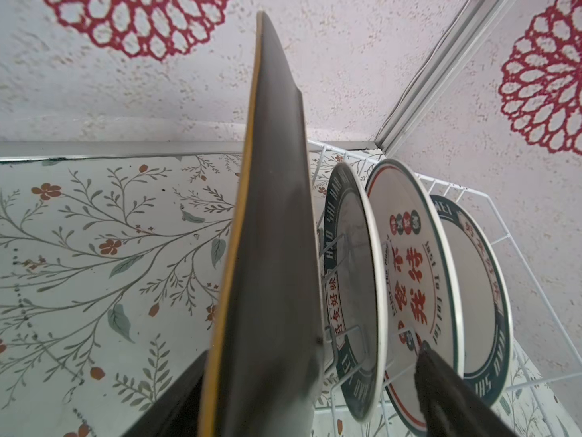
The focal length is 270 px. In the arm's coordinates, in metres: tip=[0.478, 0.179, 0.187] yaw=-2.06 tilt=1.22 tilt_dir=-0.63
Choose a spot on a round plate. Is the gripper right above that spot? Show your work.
Round plate: at (481, 281)
Where the gripper would land: (241, 422)
Gap right in the image: about 0.141 m
Gap up in the image: about 0.071 m
Image right, in the arm's axes = (cos(yaw), sin(yaw)) = (cos(-2.06), sin(-2.06)) = (-0.470, -0.883)
Image up, in the arm's axes = (-sin(yaw), cos(yaw)) = (0.883, -0.470)
Move = gap right * image right + gap up * image up = 0.141 * (-0.470, -0.883) + 0.071 * (0.883, -0.470) = (-0.004, -0.158) m
Target = tip + move = (0.478, 0.179) + (-0.004, -0.158) = (0.474, 0.021) m
Length of the move = sqrt((-0.004)^2 + (-0.158)^2) = 0.158 m
Lined up (within 0.02 m)? 0.158 >= 0.02, so no
